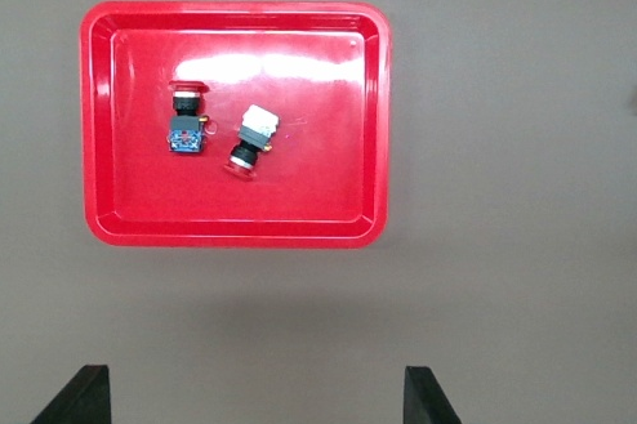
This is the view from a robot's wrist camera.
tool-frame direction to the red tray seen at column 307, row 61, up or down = up
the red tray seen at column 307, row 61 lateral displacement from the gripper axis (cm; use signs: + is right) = +2.9
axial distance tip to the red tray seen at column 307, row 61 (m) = 0.412
